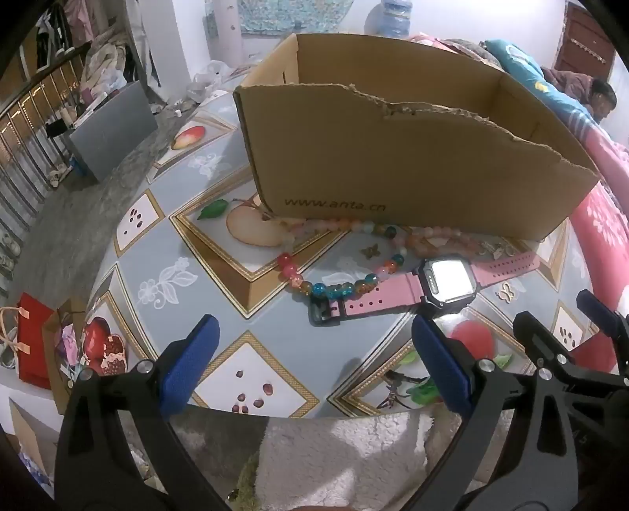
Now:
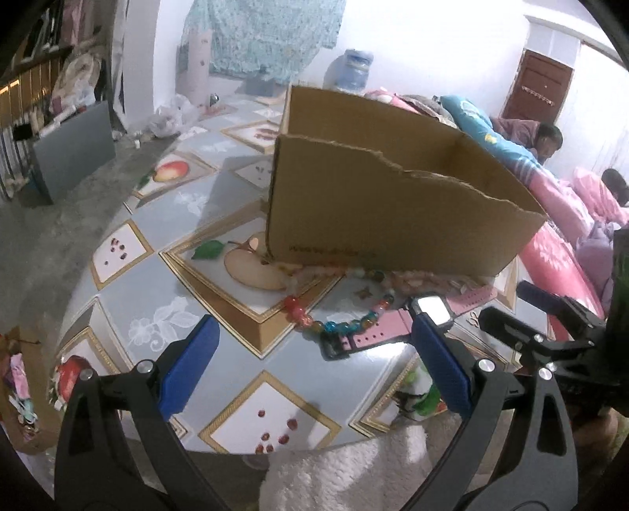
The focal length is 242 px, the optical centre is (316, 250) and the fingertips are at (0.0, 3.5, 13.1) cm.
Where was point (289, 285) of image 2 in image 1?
[285, 242]
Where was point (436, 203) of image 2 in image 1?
[448, 141]
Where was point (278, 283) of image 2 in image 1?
[275, 239]
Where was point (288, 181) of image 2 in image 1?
[260, 133]
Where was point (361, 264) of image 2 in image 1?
[370, 218]
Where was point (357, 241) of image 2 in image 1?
[359, 193]
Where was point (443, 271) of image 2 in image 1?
[475, 230]
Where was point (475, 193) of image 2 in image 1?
[500, 132]
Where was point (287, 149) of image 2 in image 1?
[249, 99]
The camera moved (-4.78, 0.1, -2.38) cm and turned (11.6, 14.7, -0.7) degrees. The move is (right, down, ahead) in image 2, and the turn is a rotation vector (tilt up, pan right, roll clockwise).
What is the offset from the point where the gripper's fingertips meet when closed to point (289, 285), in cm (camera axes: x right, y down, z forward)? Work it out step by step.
Same point in image 1: (285, 242)
Lens distortion: small
With the camera's turn undone = (285, 242) rotated by (-11.6, -14.7, 0.7) degrees = (217, 292)
Disparity in x = 217 − 289 = -72 px
Pixels from centre = 217 − 316 = -99 px
Depth = (focal length × move right − pixels from centre × move ahead) ÷ disparity = (242 × (-4.78) − (-99) × (-2.38)) ÷ (-72) = (-1156.76 − 235.62) ÷ (-72) = -1392.38 ÷ (-72) = 19.3 cm
Right of the camera = (x − centre x) × depth ÷ focal length = (289 − 316) × 19.3 ÷ 242 = -2.2 cm
Down from the camera = (y − centre y) × depth ÷ focal length = (285 − 250) × 19.3 ÷ 242 = 2.8 cm
Offset = (right, down, depth) − fingertips = (-2.2, 2.8, 19.3) − (0.0, 3.5, 13.1) = (-2.2, -0.7, 6.2) cm
Between the fingers? no
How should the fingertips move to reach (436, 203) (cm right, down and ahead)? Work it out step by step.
Same point in image 1: (448, 141)
Lens distortion: large, but it has little effect on this depth
With the camera's turn undone = (448, 141) rotated by (-11.6, -14.7, 0.7) degrees = (371, 204)
Disparity in x = 371 − 436 = -65 px
Pixels from centre = 371 − 316 = 55 px
Depth = (focal length × move right − pixels from centre × move ahead) ÷ disparity = (242 × (-4.78) − 55 × (-2.38)) ÷ (-65) = (-1156.76 − (-130.9)) ÷ (-65) = -1025.86 ÷ (-65) = 15.8 cm
Right of the camera ≈ 8.8 cm
Down from the camera ≈ -3.4 cm
Offset = (right, down, depth) − fingertips = (8.8, -3.4, 15.8) − (0.0, 3.5, 13.1) = (8.8, -6.9, 2.7) cm
Between the fingers? no
